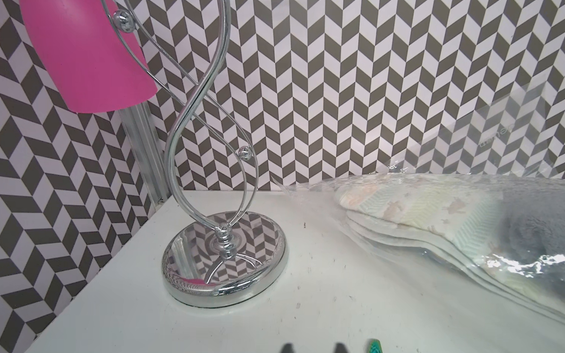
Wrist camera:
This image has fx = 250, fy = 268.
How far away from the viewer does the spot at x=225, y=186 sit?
19.6 inches
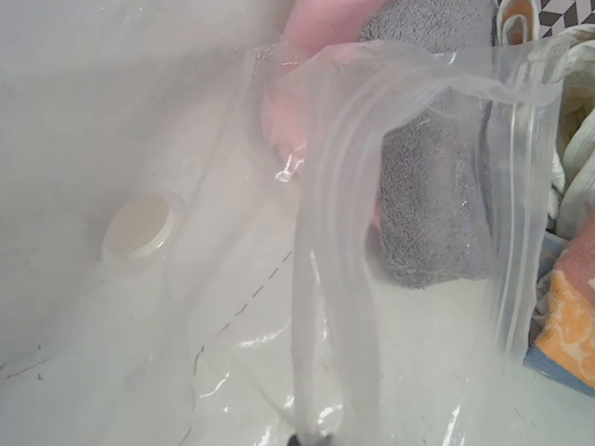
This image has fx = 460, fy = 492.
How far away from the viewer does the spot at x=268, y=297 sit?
12.4 inches
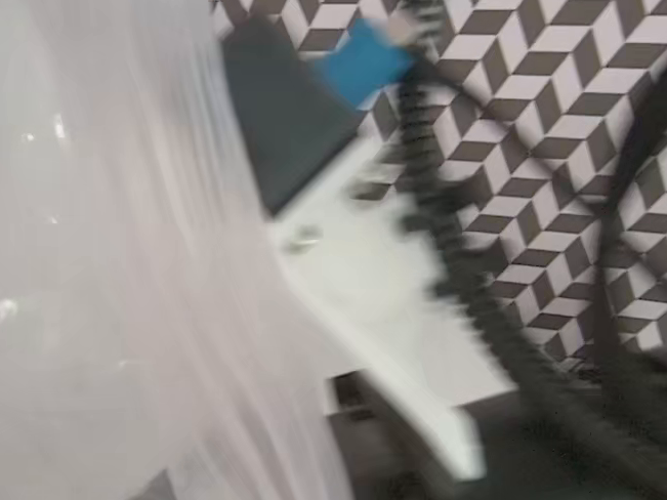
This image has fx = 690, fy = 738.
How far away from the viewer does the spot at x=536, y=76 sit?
21.8 inches
